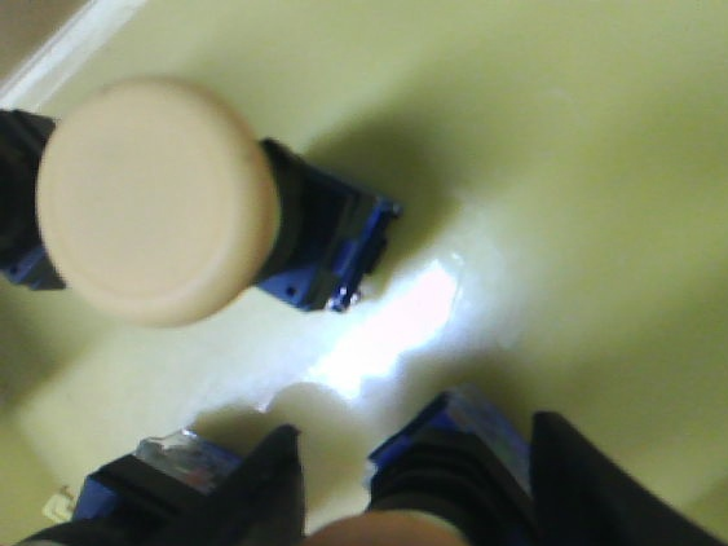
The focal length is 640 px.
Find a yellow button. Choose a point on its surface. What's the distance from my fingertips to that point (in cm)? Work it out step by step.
Where the fingertips would meet: pixel (426, 470), depth ≈ 11.7 cm
Yellow button: pixel (159, 214), depth ≈ 9.2 cm
Ahead = object depth − fingertip depth = 9.2 − 11.7 = -2.5 cm
Right of the fingertips ≈ -3.9 cm
Down from the fingertips ≈ -4.4 cm
Distance = √(ahead² + right² + down²) = √((-2.5)² + (-3.9)² + (-4.4)²) = 6.4 cm
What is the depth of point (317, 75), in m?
0.169
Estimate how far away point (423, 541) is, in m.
0.084
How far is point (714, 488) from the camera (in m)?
0.153
